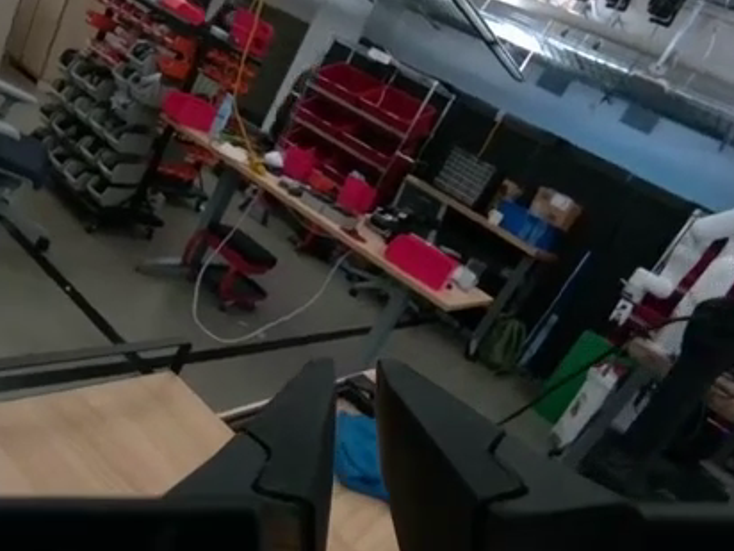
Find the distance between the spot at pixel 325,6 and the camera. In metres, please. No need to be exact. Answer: 5.37 metres
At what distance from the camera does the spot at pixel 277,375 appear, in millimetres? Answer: 2983 millimetres
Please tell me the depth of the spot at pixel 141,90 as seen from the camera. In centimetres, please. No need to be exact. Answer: 303 centimetres
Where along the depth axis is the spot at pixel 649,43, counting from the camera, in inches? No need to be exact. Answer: 150 inches
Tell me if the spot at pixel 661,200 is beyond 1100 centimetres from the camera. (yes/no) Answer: No
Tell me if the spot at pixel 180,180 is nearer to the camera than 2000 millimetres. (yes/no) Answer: No
